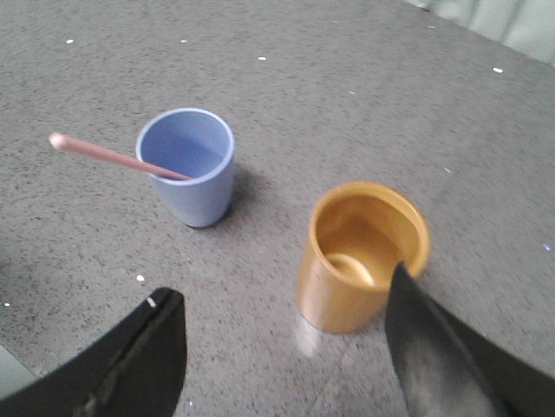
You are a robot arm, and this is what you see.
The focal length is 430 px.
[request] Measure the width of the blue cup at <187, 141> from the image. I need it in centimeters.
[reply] Looks like 7.5 cm.
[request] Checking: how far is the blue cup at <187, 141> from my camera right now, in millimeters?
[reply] It's 392 mm away.
